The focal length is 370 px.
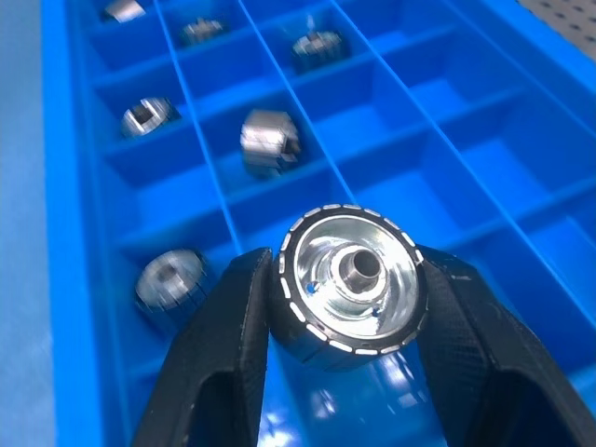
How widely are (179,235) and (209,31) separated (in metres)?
0.143

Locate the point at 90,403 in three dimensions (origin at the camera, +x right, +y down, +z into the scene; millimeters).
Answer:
(-59, 50, 103)

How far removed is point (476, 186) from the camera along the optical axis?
0.479ft

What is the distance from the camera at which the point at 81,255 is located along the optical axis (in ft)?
0.425

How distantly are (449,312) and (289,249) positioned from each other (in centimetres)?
3.9

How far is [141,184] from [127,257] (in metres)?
0.054

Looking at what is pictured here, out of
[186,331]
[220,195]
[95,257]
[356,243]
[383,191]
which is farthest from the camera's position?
[383,191]

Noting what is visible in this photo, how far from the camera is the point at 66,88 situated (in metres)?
0.181

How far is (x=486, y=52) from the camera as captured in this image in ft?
0.578

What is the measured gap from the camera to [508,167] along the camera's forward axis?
17.4 cm

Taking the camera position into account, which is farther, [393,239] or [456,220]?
[456,220]

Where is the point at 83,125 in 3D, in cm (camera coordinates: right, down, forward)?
(-10.3, -4.9, 17.4)

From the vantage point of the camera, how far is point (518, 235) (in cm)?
13.0

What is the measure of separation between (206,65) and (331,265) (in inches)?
6.84

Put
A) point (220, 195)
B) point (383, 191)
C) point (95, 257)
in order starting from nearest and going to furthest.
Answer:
1. point (95, 257)
2. point (220, 195)
3. point (383, 191)

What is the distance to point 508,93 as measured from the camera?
0.547 feet

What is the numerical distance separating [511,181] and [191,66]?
182mm

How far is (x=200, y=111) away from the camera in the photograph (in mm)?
220

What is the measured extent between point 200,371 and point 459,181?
0.441 ft

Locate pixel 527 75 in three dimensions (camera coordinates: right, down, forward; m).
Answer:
(0.100, -0.066, 0.158)

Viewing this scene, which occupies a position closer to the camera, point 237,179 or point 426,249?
point 426,249

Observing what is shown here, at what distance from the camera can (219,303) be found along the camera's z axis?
0.239 feet

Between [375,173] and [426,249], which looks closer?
[426,249]
